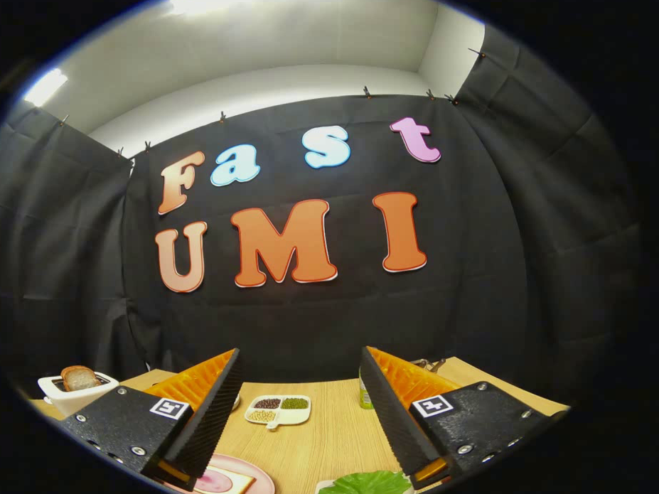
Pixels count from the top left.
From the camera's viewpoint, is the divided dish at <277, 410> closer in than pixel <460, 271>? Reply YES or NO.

YES

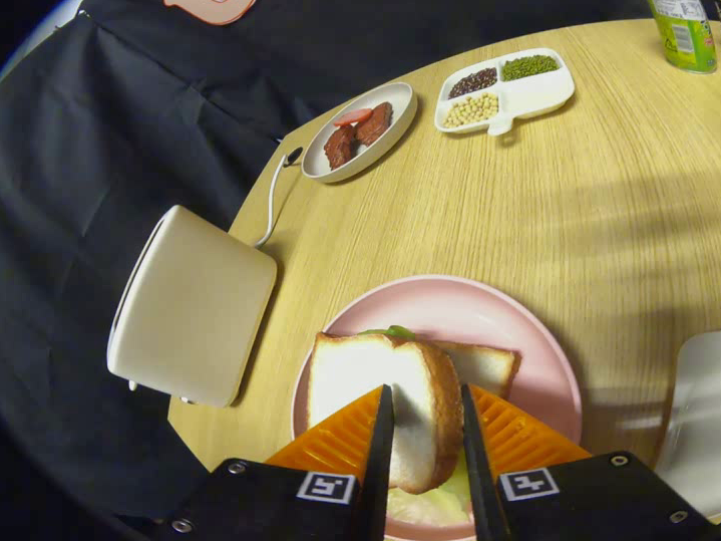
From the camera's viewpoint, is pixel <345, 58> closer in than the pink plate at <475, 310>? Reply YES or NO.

NO

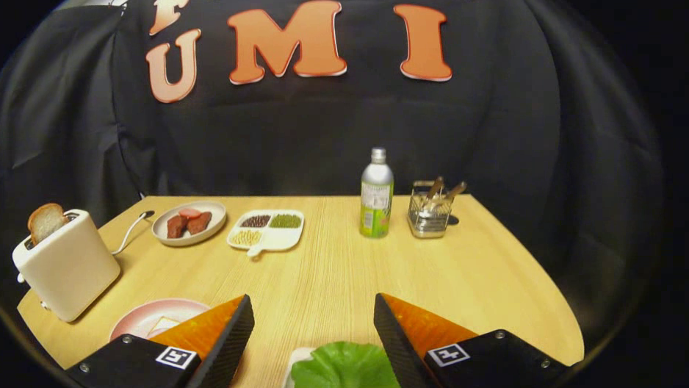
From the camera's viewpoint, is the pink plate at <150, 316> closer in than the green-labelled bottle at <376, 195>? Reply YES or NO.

YES

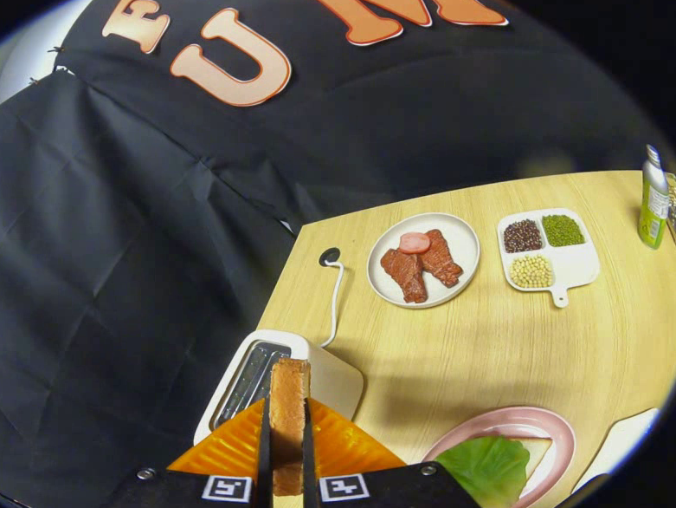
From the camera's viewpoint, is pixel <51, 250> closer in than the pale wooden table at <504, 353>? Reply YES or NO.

NO

